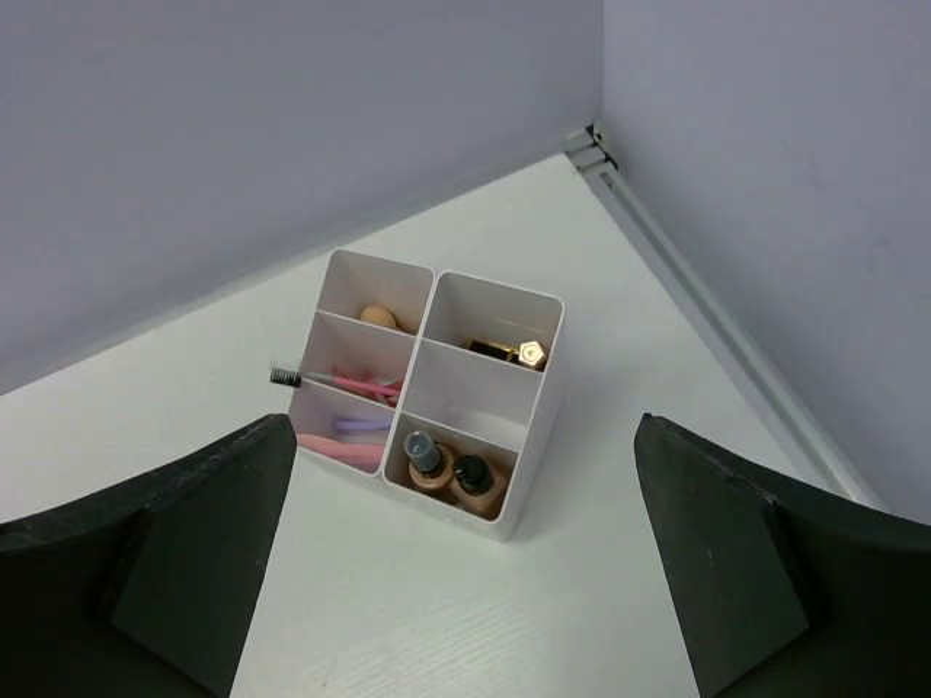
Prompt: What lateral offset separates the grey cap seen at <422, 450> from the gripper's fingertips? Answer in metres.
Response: left by 0.027 metres

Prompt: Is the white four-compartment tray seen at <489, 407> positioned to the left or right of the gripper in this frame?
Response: right

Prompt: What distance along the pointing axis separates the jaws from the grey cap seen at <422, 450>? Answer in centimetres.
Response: 12.0 centimetres

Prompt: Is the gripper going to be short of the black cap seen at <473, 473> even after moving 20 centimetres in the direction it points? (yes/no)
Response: no

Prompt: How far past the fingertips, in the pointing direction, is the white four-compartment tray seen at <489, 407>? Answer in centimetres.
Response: 19.3 centimetres

